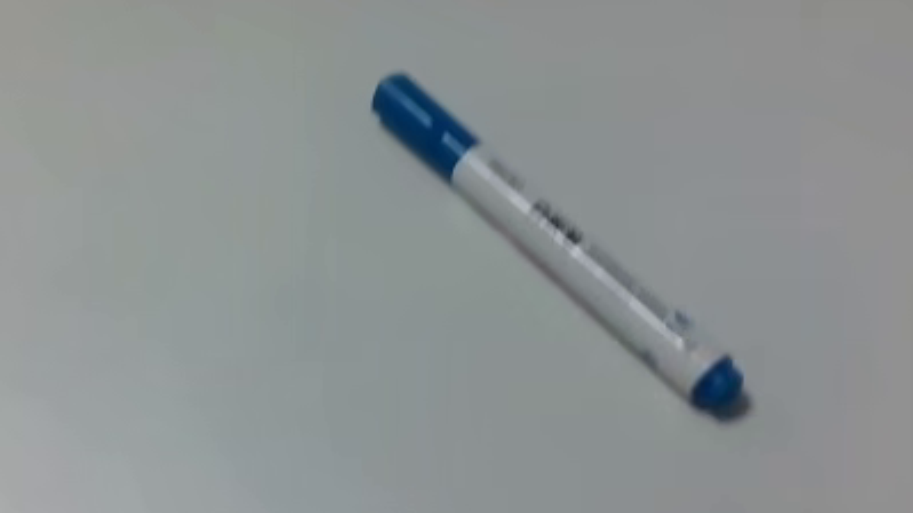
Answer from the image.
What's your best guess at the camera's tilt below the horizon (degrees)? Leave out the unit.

56

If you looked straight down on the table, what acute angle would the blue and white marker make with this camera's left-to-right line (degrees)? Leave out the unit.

47

